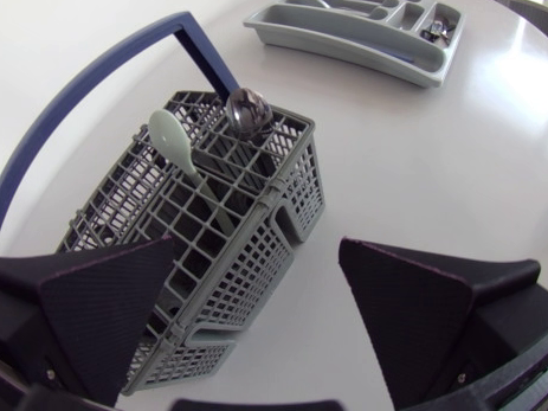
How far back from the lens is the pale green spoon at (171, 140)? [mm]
Depth: 154 millimeters.
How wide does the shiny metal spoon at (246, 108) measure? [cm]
2.7 centimeters wide.
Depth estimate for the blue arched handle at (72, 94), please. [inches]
4.2 inches or so.
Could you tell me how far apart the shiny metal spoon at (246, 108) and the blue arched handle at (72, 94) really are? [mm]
I'd say 104 millimeters.
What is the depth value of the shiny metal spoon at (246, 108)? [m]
Around 0.166 meters.
